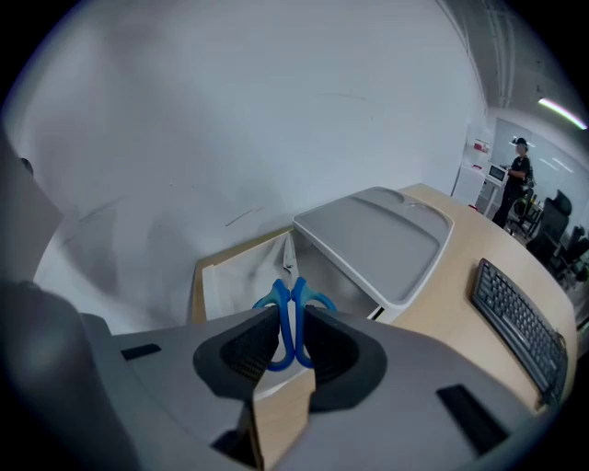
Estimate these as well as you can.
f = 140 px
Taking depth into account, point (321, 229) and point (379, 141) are 0.38 m apart.
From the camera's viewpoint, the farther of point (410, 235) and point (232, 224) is point (232, 224).
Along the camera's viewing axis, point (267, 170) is 0.27 m out.
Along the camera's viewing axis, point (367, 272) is 0.13 m out.
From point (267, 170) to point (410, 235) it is 0.28 m.
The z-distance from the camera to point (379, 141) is 0.33 m.
